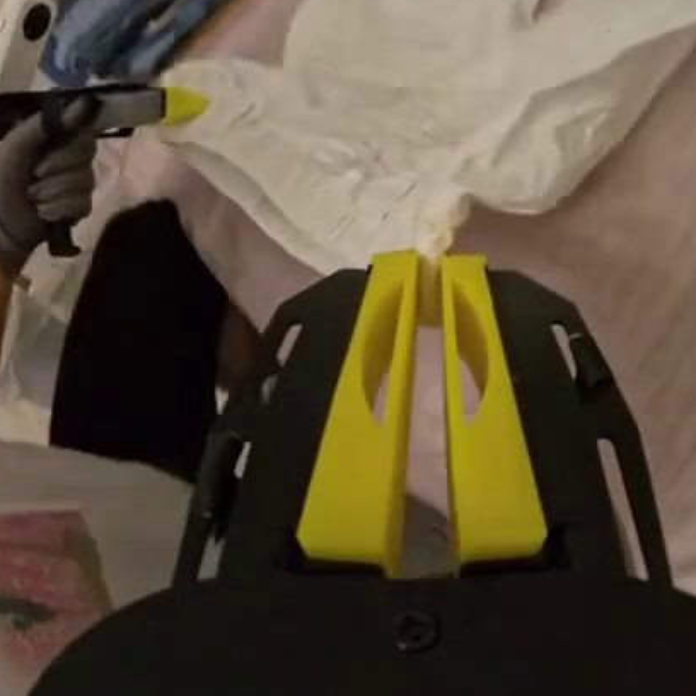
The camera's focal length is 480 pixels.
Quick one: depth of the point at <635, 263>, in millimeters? 286
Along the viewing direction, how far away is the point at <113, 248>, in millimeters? 586
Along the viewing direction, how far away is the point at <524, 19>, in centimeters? 39.0
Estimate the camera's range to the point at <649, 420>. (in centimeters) 25.6
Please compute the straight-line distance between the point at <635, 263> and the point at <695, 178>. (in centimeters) 9.0
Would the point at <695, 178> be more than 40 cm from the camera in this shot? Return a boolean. False
